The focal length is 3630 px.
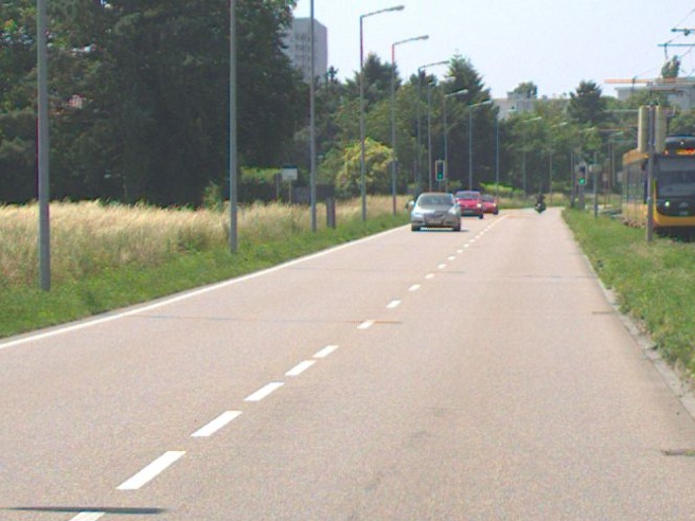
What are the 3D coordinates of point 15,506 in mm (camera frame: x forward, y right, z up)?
(18232, -1667, -1226)

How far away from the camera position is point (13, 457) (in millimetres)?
21707

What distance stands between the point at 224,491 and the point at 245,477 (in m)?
0.79

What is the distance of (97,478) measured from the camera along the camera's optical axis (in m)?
20.1

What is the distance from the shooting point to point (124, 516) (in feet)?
58.3

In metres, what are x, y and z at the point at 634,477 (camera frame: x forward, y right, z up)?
(20.54, 1.62, -1.22)

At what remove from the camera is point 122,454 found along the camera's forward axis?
72.0ft

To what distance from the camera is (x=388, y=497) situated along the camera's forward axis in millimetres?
19152

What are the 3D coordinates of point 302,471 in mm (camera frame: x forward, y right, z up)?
(20668, -258, -1194)

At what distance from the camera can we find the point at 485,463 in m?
21.3

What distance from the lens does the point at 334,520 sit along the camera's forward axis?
17.6 meters

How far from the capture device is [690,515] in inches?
716

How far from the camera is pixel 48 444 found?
22.9 metres

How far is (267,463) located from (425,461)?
990mm
